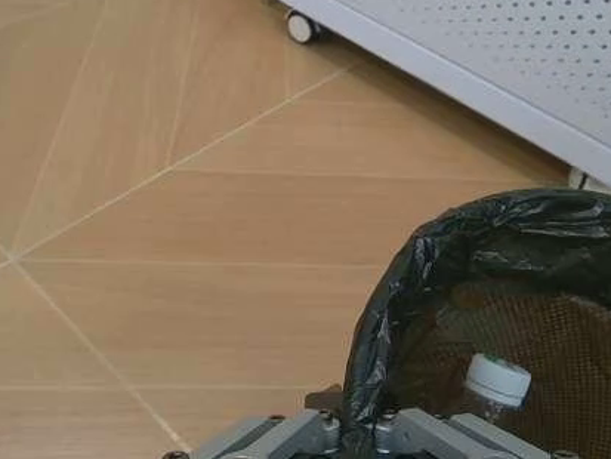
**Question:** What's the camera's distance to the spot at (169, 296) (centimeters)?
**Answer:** 57.6

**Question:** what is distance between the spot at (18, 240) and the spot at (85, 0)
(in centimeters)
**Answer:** 49.4

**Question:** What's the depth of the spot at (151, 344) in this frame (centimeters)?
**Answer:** 53.9

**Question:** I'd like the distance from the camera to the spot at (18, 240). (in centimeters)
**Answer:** 61.2

